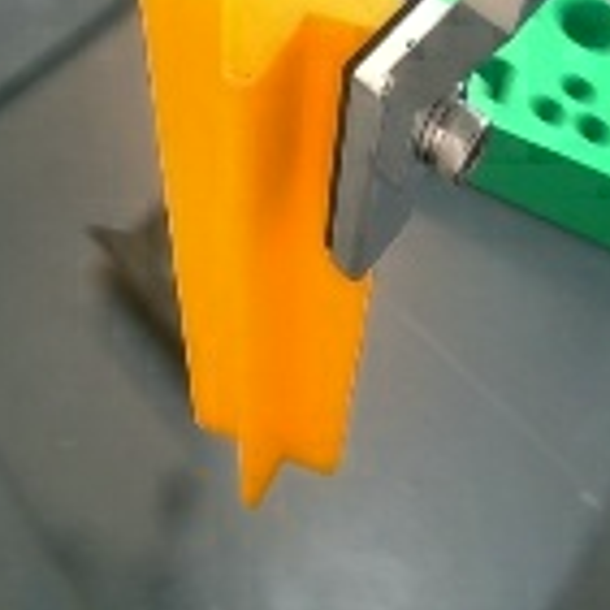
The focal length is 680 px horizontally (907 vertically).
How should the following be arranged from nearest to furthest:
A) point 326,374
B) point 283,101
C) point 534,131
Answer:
point 283,101
point 326,374
point 534,131

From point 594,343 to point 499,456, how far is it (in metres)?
0.098

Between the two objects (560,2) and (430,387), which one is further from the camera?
(560,2)

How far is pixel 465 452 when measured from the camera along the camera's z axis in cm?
43.4

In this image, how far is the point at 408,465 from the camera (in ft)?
1.406

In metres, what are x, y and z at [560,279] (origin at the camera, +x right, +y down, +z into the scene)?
(0.179, -0.014, 0.496)

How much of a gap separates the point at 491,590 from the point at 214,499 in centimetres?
16.4

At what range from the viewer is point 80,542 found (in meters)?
0.395

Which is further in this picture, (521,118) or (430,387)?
(521,118)

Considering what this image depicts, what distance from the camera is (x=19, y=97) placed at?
55.6 cm

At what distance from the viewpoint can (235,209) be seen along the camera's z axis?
0.449 ft

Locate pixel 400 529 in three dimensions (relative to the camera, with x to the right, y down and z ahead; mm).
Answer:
(55, 99, 410)

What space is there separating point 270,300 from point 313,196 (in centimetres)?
2.6

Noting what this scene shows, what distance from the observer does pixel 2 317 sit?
459 millimetres

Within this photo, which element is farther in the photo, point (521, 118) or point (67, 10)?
point (67, 10)

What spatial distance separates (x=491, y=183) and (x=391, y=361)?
0.465 feet

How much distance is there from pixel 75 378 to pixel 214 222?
0.330 meters

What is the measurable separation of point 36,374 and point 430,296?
0.274m

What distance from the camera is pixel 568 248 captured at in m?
0.509

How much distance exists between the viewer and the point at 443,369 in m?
0.459

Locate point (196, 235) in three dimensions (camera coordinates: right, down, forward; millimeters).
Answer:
(-25, -12, 153)

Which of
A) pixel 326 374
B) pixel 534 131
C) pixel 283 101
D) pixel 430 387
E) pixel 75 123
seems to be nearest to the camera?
pixel 283 101

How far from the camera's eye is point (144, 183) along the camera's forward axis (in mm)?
518
